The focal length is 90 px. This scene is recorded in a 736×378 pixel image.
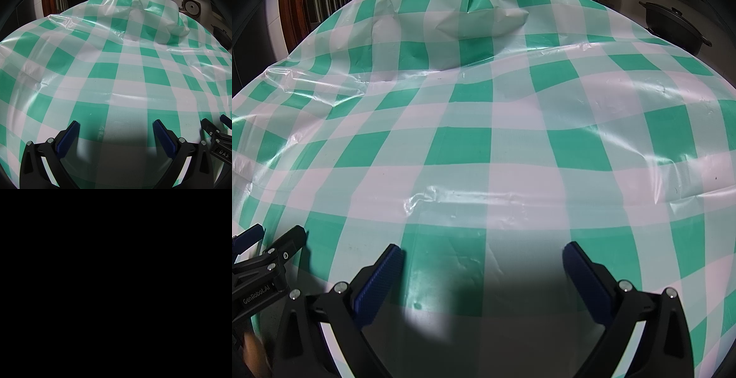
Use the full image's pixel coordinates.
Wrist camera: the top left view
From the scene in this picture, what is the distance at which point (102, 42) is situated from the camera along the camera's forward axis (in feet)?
0.780

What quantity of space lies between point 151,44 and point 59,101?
0.322 meters

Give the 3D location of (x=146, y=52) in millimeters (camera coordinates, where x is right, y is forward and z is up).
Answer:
(92, 233, 131)

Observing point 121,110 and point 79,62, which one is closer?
point 121,110

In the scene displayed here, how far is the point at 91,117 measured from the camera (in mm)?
120

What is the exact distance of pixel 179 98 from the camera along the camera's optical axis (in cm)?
13.6

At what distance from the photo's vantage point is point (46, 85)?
150mm

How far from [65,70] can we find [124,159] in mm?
206

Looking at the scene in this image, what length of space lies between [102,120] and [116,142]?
35mm

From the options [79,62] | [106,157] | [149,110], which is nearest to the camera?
[106,157]

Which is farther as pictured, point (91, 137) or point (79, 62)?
point (79, 62)

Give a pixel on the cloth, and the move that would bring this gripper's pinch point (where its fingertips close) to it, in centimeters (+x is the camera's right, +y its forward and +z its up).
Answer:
(130, 69), offset (3.1, 5.1, 9.0)

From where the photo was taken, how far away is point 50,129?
0.105 m

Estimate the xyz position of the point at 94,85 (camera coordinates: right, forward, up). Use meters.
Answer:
(-0.039, 0.156, 0.020)

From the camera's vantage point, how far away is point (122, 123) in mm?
115

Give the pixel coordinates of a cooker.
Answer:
(191, 7)

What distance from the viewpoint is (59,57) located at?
0.534ft

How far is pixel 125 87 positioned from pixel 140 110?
48mm

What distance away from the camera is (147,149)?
0.092 m
